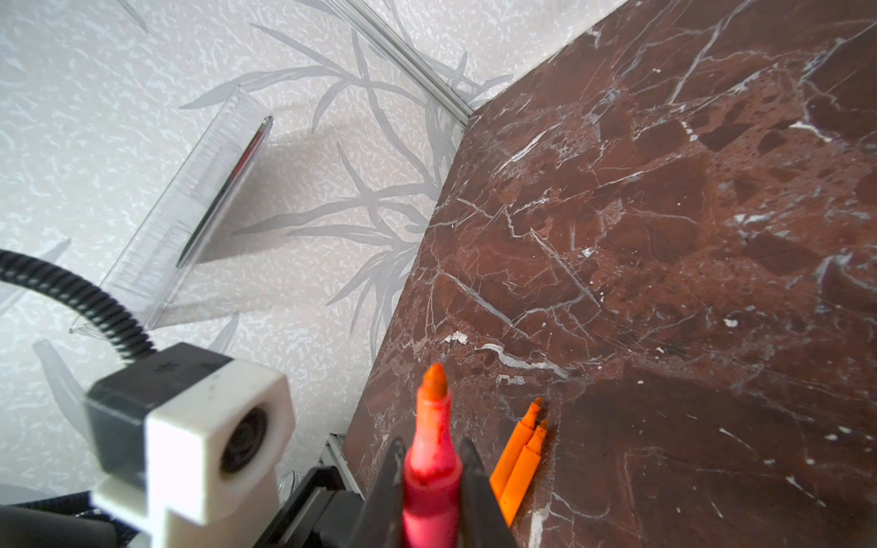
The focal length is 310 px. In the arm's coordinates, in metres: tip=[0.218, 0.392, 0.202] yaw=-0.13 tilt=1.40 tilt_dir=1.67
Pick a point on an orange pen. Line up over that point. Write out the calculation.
Orange pen: at (531, 455)
Going straight down, the gripper lands at: (691, 529)
Gap right in the picture ~ -0.085 m
Gap up in the picture ~ 0.056 m
Picture right, in the arm's axes = (cos(yaw), sin(yaw)) = (cos(-0.13), sin(-0.13)) = (0.992, -0.130)
Picture up, in the arm's axes = (-sin(yaw), cos(yaw)) = (0.130, 0.992)
Move = gap right * picture right + gap up * picture up = -0.085 * (0.992, -0.130) + 0.056 * (0.130, 0.992) = (-0.077, 0.067) m
New position = tip + move = (0.218, 0.392) + (-0.077, 0.067) = (0.141, 0.459) m
Length of the move = sqrt((-0.077)**2 + 0.067**2) = 0.102 m
Lined up already (within 0.02 m)? 0.102 >= 0.02, so no
